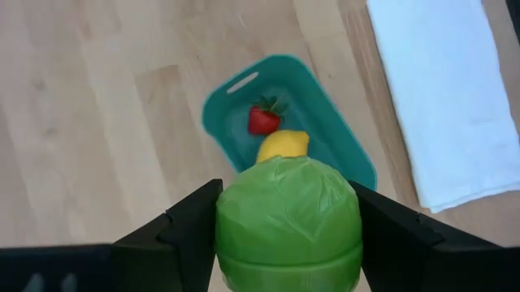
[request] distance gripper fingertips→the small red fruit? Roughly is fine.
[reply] 15 centimetres
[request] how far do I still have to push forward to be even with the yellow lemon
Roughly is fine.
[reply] 13 centimetres
